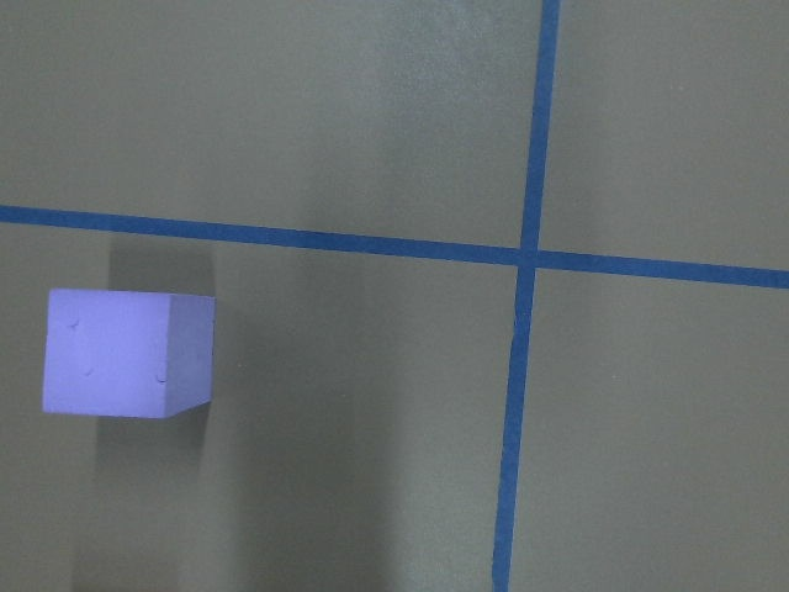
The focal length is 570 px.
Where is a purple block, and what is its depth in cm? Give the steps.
Location: (127, 352)
Edge pixels: (126, 416), (131, 293)
Size in the image = √((131 − 126)² + (416 − 293)²) = 123 px
Actual size ≈ 6.0 cm
Depth = focal length × actual size ÷ size in the image = 570 × 6.0 ÷ 123 = 27.8 cm
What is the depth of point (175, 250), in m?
0.344
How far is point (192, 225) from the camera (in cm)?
34.3
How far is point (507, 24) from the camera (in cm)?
33.8
